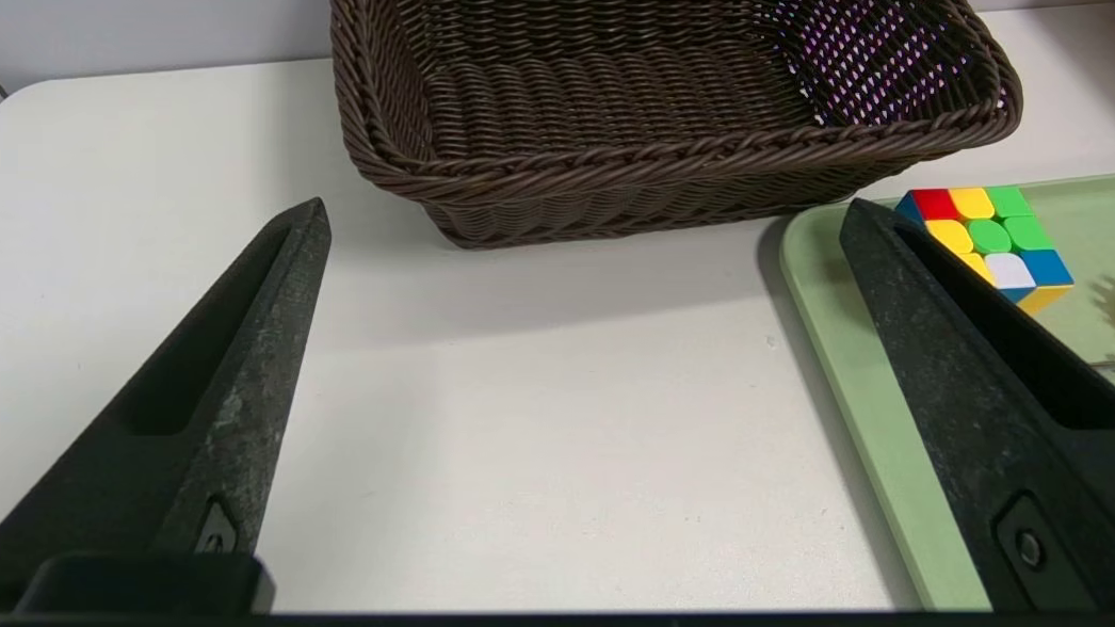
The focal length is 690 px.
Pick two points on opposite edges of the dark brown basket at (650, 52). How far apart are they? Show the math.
Physical span ≈ 29.9 cm
Opposite edges: (336, 77), (980, 21)
Apparent span = sqrt((980 - 336)^2 + (77 - 21)^2) = 646 px
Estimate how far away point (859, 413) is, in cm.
30.7
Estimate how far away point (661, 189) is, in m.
0.317
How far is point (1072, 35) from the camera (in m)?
0.480
